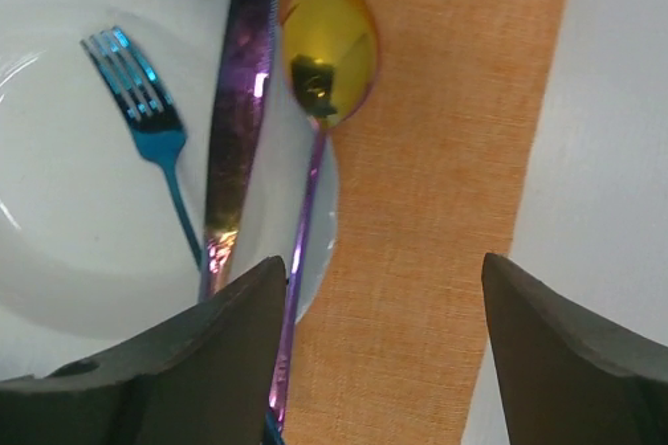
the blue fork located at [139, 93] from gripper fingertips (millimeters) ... 144
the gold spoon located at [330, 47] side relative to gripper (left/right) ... left
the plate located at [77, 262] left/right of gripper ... left
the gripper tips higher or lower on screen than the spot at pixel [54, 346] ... higher
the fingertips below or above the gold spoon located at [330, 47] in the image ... below
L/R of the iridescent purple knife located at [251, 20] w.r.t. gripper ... left
